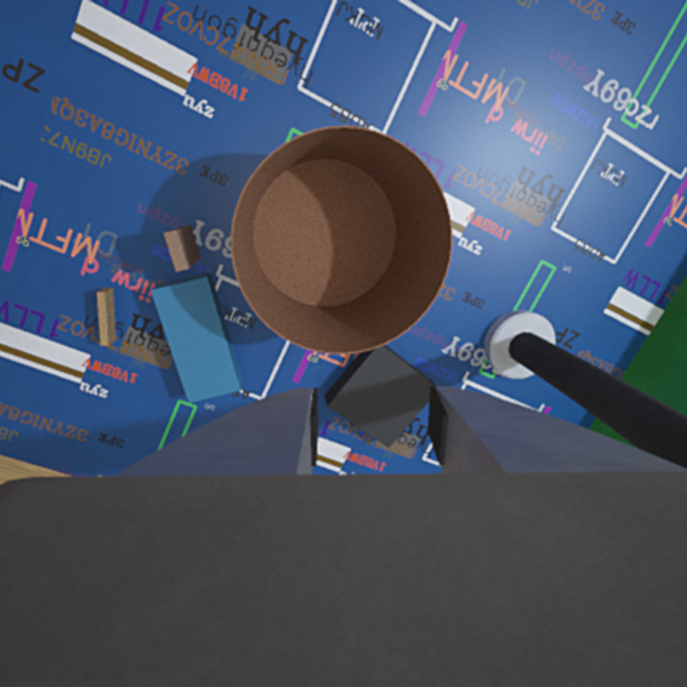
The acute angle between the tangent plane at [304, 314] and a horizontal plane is 84 degrees.
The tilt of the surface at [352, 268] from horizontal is 0 degrees.
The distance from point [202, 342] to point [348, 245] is 20.4 cm.
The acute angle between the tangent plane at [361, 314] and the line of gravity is 6 degrees.
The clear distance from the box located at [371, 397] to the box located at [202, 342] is 10.7 cm.
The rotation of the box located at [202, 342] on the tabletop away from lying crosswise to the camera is 78 degrees.
